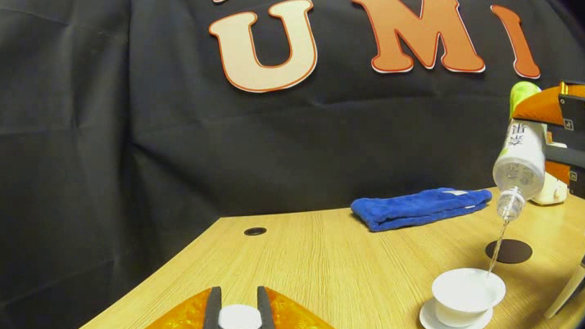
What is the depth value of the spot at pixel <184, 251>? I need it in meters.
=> 0.539 meters
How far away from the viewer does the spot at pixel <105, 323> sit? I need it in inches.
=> 8.8 inches
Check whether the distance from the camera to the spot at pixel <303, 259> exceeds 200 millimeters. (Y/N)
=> Y
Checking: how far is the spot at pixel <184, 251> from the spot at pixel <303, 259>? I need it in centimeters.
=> 27.9 centimeters
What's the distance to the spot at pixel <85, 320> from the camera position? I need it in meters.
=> 0.365 meters
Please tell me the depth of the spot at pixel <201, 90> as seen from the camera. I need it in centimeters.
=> 73.8 centimeters
